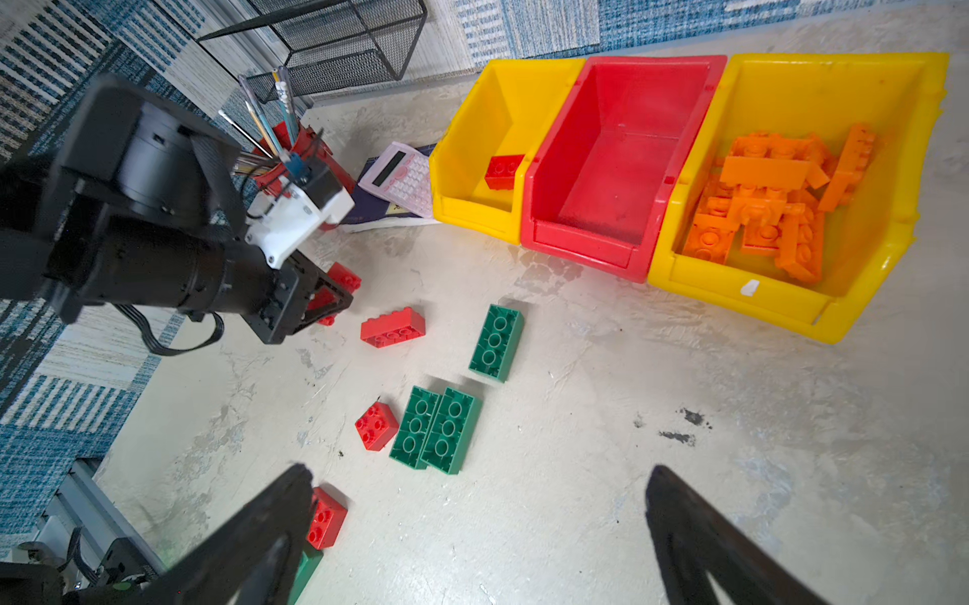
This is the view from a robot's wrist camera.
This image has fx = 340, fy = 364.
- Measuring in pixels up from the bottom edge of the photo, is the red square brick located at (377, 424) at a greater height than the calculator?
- no
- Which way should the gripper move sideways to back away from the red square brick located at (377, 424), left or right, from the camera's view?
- right
